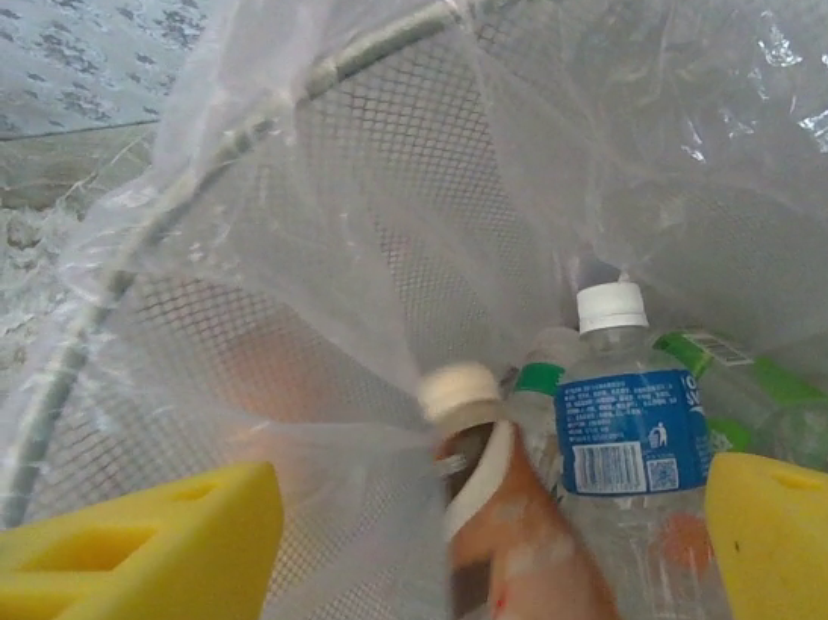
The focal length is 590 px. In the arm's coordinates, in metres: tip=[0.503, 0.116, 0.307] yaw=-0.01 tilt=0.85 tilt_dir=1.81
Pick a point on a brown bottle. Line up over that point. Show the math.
Brown bottle: pixel (515, 525)
Where the gripper would land: (601, 490)
Offset right in the picture ≈ -0.026 m
Offset up in the picture ≈ -0.011 m
Picture right, in the arm's axes = (cos(yaw), sin(yaw)) = (cos(-0.01), sin(-0.01)) = (1.000, -0.010)
Picture up, in the arm's axes = (-sin(yaw), cos(yaw)) = (0.010, 1.000)
Move = offset right · picture right + offset up · picture up = -0.026 · (1.000, -0.010) + (-0.011) · (0.010, 1.000) = (-0.026, -0.011) m
Goal = tip + move = (0.503, 0.116) + (-0.026, -0.011) = (0.477, 0.105) m
Distance to move = √((-0.026)² + (-0.011)²) = 0.028 m
Lined up before the move (within 0.02 m)? 0.028 ≥ 0.02, so no
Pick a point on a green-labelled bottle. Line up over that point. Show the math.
Green-labelled bottle: pixel (757, 415)
Where the gripper would land: (601, 490)
Offset right in the picture ≈ 0.067 m
Offset up in the picture ≈ 0.030 m
Picture right, in the arm's axes = (cos(yaw), sin(yaw)) = (cos(-0.01), sin(-0.01)) = (1.000, -0.010)
Picture up, in the arm's axes = (-sin(yaw), cos(yaw)) = (0.010, 1.000)
Move = offset right · picture right + offset up · picture up = 0.067 · (1.000, -0.010) + 0.030 · (0.010, 1.000) = (0.067, 0.029) m
Goal = tip + move = (0.503, 0.116) + (0.067, 0.029) = (0.570, 0.145) m
Distance to move = √(0.067² + 0.029²) = 0.073 m
Lined up before the move (within 0.02 m)? 0.073 ≥ 0.02, so no
